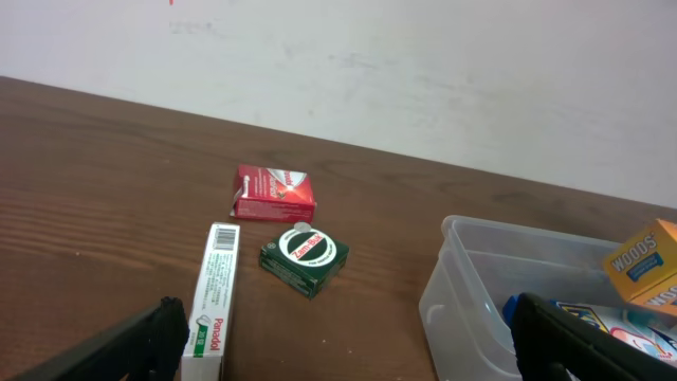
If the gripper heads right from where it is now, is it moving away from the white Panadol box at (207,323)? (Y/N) Y
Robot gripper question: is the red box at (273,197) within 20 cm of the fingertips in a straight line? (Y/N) N
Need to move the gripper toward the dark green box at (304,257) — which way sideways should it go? left
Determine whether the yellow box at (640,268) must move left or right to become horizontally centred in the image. left
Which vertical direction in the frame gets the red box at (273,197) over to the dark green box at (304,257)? down
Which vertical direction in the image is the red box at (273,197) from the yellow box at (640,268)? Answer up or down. up
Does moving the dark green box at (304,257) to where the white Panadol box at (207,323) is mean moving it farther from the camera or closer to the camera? closer
